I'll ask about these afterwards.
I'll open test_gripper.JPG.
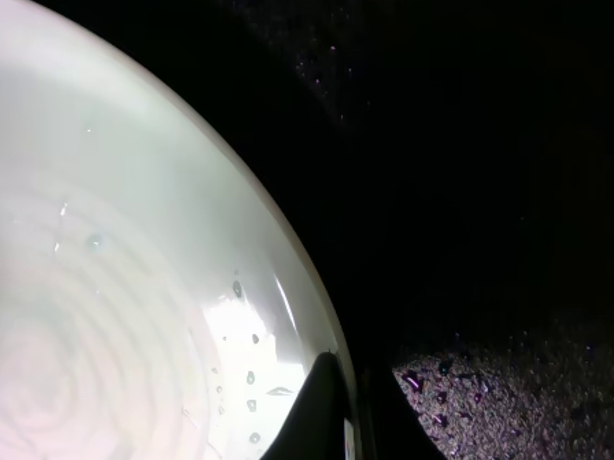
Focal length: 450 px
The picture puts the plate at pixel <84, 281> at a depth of 11 cm.
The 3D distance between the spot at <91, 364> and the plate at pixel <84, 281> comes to 2 cm.
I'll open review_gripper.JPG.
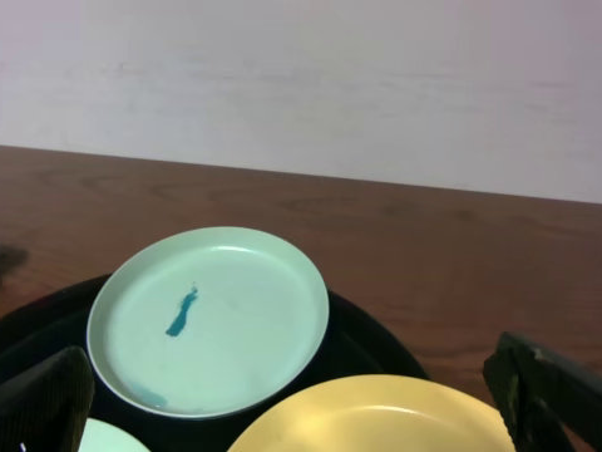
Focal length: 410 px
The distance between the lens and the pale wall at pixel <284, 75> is 56 cm.
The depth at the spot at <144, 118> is 63 cm.
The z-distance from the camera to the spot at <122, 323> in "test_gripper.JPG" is 11 cm.
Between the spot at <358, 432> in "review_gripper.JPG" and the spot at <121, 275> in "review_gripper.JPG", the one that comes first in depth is the spot at <358, 432> in "review_gripper.JPG".
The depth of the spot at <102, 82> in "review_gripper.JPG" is 61 cm.
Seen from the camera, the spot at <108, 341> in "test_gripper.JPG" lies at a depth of 11 cm.
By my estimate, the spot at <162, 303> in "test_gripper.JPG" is 11 cm from the camera.
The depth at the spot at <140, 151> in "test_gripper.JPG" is 10 cm.
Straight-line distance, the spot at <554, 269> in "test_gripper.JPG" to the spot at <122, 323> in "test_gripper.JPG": 10 cm.
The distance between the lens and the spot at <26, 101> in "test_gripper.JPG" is 10 cm.
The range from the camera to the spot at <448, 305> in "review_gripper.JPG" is 38 cm.
